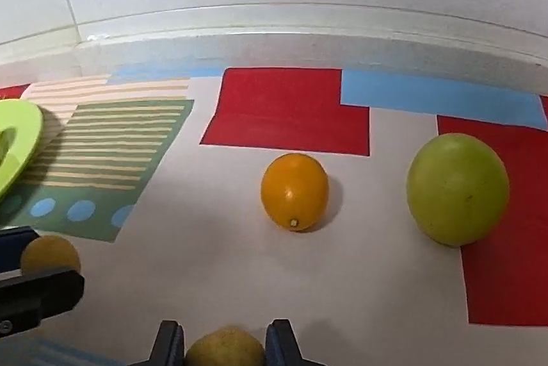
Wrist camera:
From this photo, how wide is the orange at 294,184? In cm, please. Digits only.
3.1
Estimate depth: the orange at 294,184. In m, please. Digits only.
0.172
